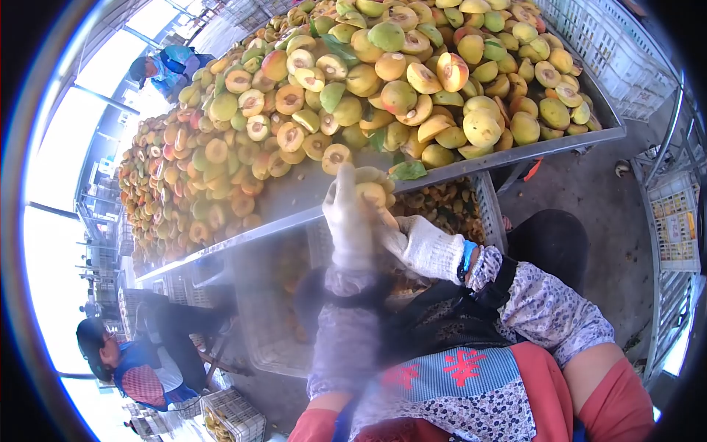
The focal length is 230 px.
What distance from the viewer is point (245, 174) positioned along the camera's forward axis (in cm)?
44.8

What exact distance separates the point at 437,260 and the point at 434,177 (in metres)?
0.132

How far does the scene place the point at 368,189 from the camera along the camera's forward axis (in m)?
0.298

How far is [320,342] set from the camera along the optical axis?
0.933 feet

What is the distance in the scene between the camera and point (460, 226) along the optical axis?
619 mm

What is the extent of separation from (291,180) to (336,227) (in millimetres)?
248

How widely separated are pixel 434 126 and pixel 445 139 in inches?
1.19

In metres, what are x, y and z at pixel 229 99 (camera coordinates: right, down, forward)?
(-0.284, -0.251, 0.331)

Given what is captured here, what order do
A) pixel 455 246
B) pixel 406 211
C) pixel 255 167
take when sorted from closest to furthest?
pixel 455 246, pixel 255 167, pixel 406 211

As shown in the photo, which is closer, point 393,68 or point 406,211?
point 393,68

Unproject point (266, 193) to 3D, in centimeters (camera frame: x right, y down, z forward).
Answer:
(-24.2, -7.3, 47.5)

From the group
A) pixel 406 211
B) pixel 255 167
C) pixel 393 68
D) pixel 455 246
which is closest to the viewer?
pixel 455 246

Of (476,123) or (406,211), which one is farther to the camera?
(406,211)

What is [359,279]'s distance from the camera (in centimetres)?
28.7

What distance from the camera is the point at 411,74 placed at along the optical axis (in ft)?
0.904

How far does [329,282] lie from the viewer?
11.57 inches

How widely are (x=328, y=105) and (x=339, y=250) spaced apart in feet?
0.798

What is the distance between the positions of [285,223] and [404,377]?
0.315 metres

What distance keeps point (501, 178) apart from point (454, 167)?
16.29 inches

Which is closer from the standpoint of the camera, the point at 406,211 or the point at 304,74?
the point at 304,74

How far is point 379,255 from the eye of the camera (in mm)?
292

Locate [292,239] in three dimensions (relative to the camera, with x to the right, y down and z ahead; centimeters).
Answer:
(-29.5, 5.1, 79.7)

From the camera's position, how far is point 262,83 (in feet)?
1.210
